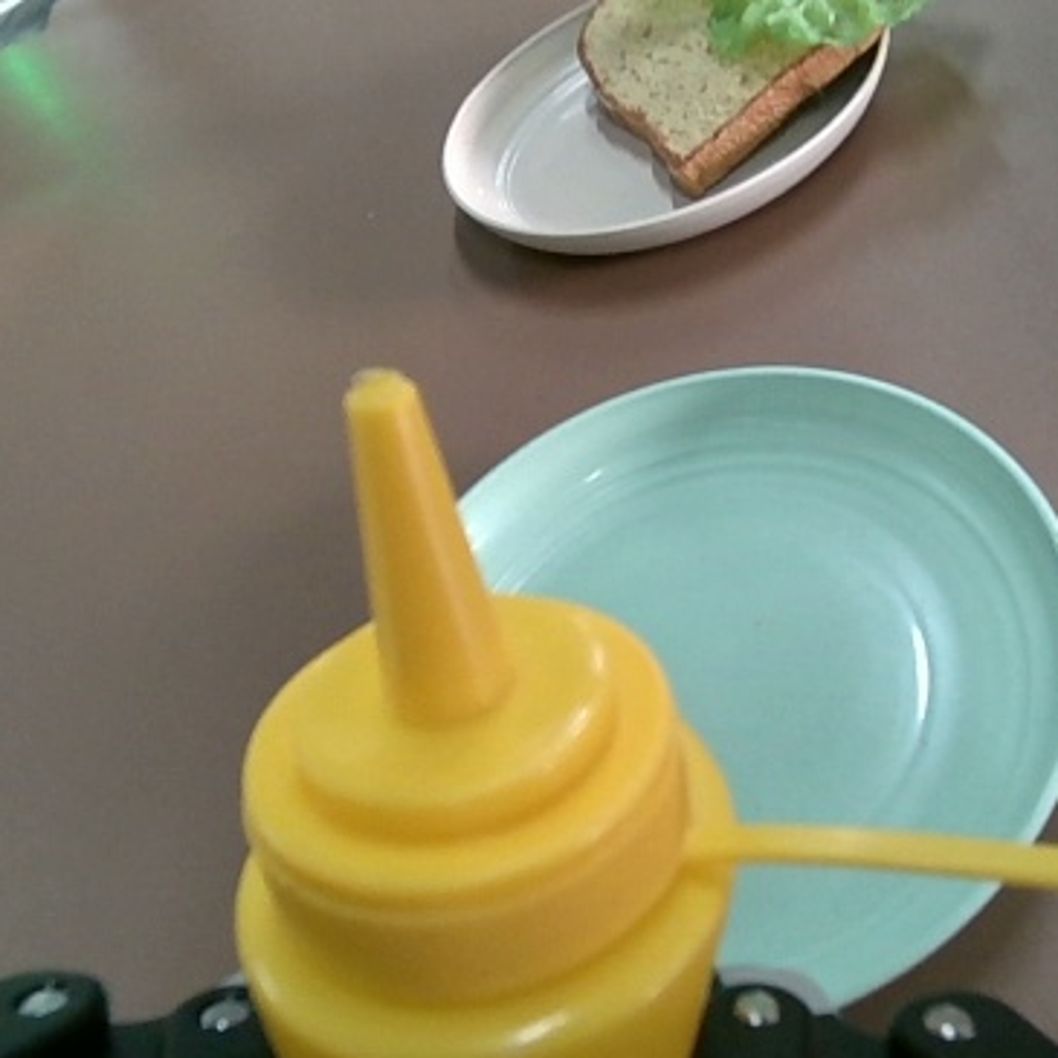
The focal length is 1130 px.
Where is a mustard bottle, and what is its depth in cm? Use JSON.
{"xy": [476, 923], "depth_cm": 8.9}
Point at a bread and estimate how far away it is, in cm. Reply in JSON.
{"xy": [702, 105], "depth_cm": 45.2}
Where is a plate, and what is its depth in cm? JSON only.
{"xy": [850, 584], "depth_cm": 31.3}
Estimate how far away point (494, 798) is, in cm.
9.0
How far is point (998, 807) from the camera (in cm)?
24.8
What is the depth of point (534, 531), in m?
0.352
